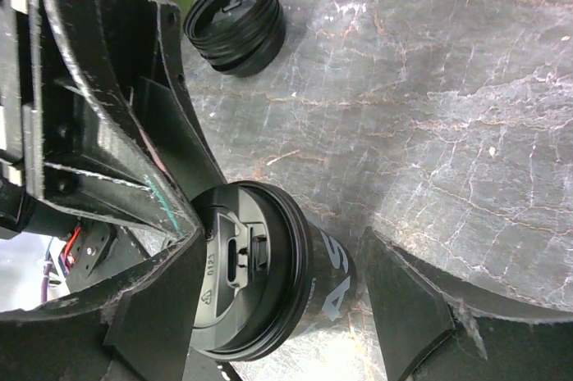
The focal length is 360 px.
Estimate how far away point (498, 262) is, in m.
0.19
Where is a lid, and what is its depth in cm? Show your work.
Position in the image: (246, 233)
Edges: (240, 346), (242, 189)
Apparent span = sqrt((242 - 240)^2 + (346 - 189)^2) = 157 px
Real span ≈ 7.0 cm
Depth = focal length * real span / apparent span = 360 * 7.0 / 157 = 16.1 cm
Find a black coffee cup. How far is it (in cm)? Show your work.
Position in the image: (277, 294)
Edges: (273, 350), (275, 186)
Apparent span = sqrt((275 - 273)^2 + (350 - 186)^2) = 164 px
Real span ≈ 7.5 cm
Depth = focal length * real span / apparent span = 360 * 7.5 / 164 = 16.5 cm
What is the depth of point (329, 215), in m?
0.26
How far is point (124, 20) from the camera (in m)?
0.17
